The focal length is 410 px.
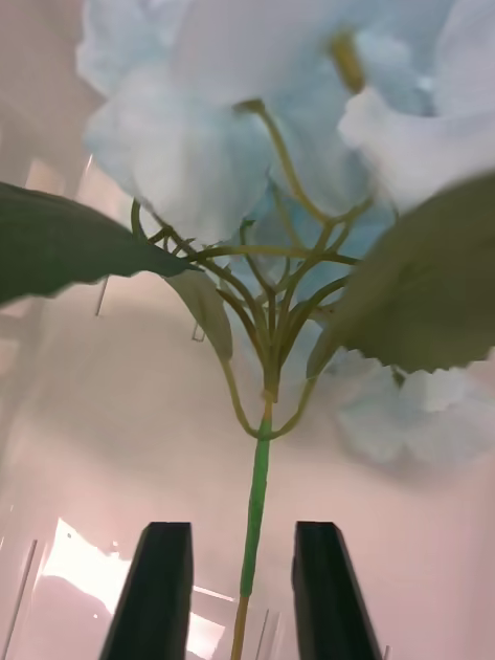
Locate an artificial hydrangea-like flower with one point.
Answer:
(260, 152)

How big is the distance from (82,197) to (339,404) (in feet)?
0.516

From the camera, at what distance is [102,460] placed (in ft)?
0.612

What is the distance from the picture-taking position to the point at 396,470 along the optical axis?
17.8 centimetres

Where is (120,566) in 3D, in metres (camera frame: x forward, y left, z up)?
(0.182, 0.057, -0.106)

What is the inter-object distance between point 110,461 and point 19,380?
0.057 meters

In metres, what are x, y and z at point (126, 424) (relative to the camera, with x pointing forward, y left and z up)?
(0.188, 0.056, -0.043)

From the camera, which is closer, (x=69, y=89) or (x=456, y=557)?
(x=456, y=557)

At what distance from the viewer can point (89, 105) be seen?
20.3 centimetres

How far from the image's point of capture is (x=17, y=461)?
188mm

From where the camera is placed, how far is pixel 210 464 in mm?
184

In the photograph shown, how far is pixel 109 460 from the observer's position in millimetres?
186

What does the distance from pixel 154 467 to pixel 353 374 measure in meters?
0.099

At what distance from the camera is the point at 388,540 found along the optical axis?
176 mm

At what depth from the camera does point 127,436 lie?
7.37 inches
